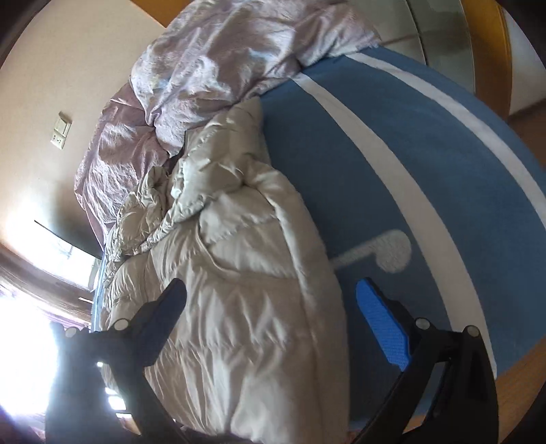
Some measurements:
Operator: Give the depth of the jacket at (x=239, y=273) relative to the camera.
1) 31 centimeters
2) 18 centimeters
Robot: 2
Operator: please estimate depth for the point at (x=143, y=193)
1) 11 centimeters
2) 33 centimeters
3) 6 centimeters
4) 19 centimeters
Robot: 2
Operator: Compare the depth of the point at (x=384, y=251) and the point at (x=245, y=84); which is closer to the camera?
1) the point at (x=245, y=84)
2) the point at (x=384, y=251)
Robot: 2
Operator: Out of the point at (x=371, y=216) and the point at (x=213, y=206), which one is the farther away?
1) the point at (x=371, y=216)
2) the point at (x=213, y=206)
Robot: 2
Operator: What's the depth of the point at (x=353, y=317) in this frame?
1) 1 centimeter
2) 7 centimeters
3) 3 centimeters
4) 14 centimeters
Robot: 4
